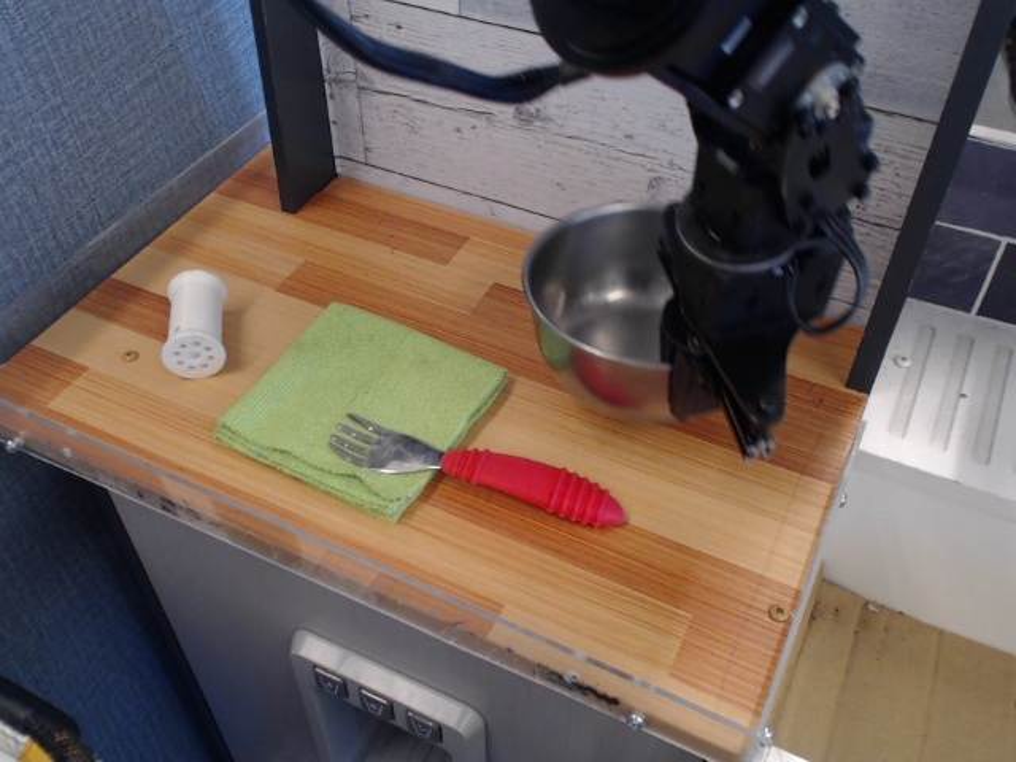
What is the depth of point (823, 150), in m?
0.258
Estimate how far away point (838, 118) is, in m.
0.250
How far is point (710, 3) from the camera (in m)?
0.182
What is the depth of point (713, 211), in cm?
29.9
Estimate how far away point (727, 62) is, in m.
0.226
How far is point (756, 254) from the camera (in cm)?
30.1
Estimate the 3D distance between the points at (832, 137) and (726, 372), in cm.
9.9
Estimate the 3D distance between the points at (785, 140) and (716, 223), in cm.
4.7
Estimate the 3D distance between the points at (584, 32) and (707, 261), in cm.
12.5
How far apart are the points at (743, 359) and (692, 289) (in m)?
0.030
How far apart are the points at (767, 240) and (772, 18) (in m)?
0.090
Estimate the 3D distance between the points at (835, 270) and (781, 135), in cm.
8.3
